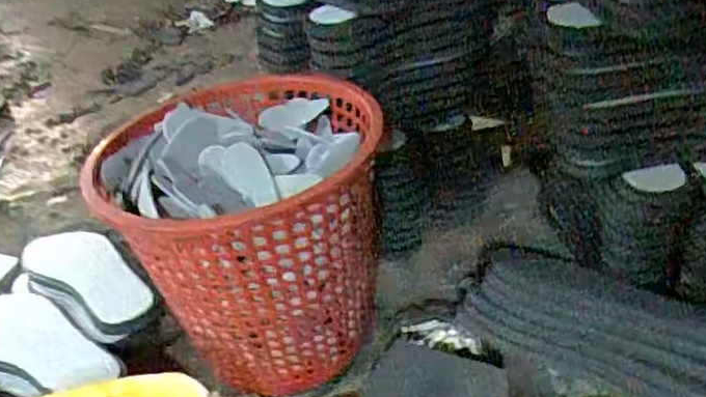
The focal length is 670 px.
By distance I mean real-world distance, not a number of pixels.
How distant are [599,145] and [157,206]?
401 millimetres

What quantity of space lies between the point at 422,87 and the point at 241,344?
341mm

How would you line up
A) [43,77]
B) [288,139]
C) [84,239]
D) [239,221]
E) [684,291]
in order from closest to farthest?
[239,221]
[288,139]
[684,291]
[84,239]
[43,77]

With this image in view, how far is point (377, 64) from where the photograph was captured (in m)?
0.696

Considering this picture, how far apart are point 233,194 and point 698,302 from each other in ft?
1.557

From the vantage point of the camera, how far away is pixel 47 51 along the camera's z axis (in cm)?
151.4

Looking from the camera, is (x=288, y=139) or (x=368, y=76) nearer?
(x=288, y=139)

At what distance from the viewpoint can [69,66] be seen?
4.632 feet

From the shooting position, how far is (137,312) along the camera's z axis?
72.6 cm

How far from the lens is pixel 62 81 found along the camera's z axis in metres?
1.378

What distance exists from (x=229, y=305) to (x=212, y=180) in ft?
0.350

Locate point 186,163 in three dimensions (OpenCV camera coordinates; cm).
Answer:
(-13.4, -2.9, 54.4)

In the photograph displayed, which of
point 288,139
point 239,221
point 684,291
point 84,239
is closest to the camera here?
point 239,221

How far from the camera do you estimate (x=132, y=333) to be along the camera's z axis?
717 millimetres

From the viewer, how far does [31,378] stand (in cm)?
66.9

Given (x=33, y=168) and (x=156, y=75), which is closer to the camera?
(x=33, y=168)

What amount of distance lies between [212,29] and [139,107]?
0.296 m

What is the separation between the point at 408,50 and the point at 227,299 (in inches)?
12.97

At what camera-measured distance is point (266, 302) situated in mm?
567

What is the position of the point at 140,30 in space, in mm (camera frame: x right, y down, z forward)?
(-452, -359, 1437)

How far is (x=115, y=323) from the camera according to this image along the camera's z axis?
0.715 m

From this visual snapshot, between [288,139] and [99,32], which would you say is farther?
[99,32]

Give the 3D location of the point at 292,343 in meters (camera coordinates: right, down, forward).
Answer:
(-0.055, 0.131, 0.610)
